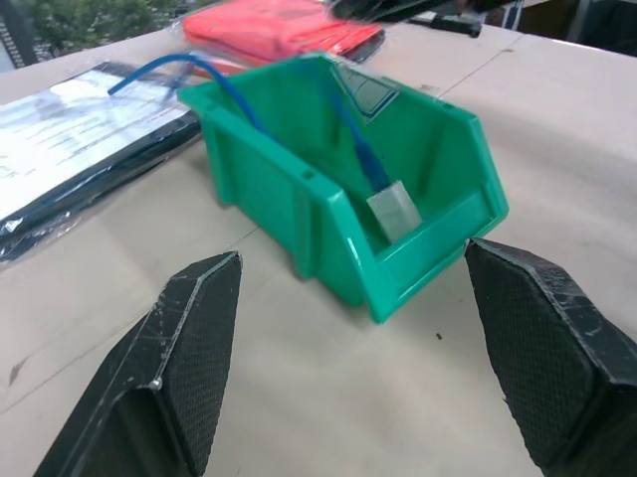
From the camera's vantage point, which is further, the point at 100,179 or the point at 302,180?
the point at 100,179

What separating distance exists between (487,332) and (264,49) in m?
0.349

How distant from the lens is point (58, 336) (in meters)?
0.206

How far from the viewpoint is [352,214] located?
0.535 ft

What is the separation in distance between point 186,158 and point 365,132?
0.507 ft

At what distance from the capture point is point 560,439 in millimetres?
64

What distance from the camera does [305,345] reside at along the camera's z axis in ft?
0.660

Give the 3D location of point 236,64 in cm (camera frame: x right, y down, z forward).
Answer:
(-8.0, -17.2, 38.0)

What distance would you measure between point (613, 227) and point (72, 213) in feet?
1.190

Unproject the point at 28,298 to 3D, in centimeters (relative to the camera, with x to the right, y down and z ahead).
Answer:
(-16.8, 3.4, 22.4)

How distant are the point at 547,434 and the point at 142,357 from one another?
0.069m

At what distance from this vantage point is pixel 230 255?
0.093 m

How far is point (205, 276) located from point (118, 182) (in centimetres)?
22.7

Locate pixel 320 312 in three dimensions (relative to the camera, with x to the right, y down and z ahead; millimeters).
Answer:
(1, 40, 215)

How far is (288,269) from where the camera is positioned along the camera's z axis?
0.237 m

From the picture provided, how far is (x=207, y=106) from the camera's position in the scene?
0.211 meters

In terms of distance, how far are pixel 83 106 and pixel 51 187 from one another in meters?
0.117

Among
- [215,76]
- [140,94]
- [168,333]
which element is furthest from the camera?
[140,94]

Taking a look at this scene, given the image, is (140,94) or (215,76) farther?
(140,94)

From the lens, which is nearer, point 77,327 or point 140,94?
point 77,327

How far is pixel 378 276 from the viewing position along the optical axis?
0.169 m

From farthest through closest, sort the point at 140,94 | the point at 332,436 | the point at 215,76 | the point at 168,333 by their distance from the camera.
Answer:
the point at 140,94 > the point at 215,76 > the point at 332,436 > the point at 168,333

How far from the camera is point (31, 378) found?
18.9 cm
